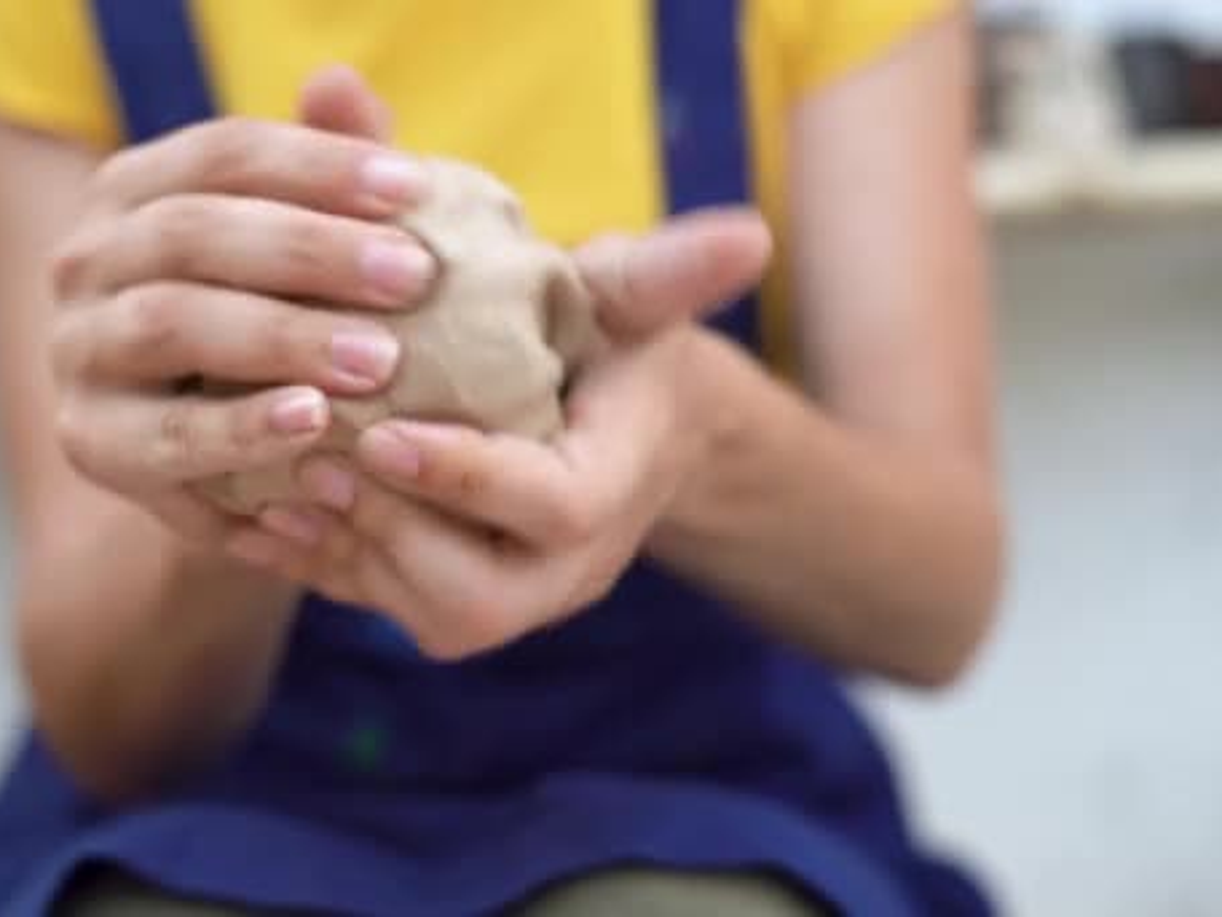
Q: Range to the lump of clay located at column 462, row 333?
A: 0.508m
